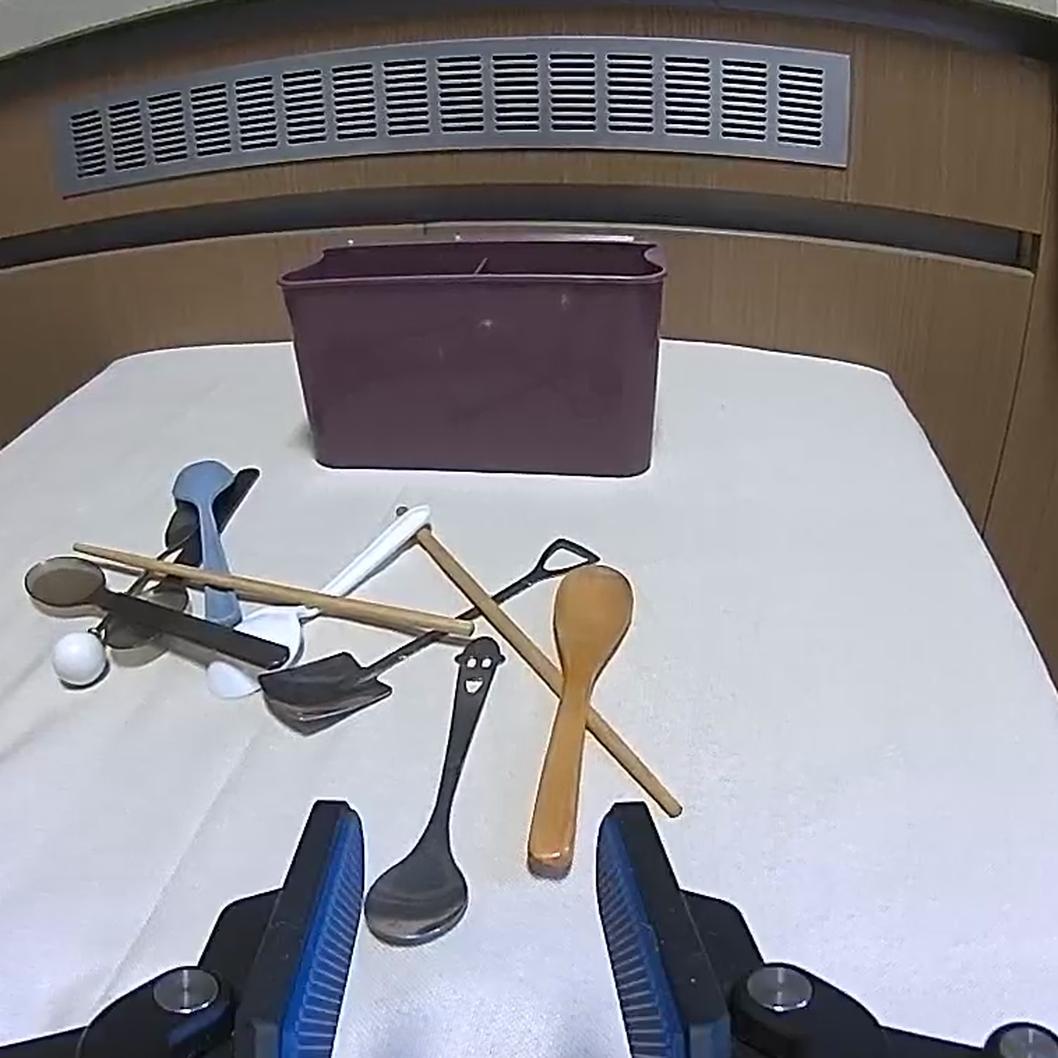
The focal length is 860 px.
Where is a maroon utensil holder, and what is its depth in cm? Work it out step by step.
Position in the image: (469, 353)
Edge pixels: (296, 357), (658, 357)
Span in the image = 658 - 296 = 362 px
Real span: about 18.0 cm
Distance from the camera = focal length * real span / span in the image = 860 * 18.0 / 362 = 42.8 cm
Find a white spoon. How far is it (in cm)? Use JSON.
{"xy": [275, 624], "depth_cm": 32.8}
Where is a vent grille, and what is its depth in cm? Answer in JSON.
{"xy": [554, 90], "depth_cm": 49.6}
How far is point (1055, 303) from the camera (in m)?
0.491
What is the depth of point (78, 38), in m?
0.510
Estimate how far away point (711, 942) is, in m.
0.087
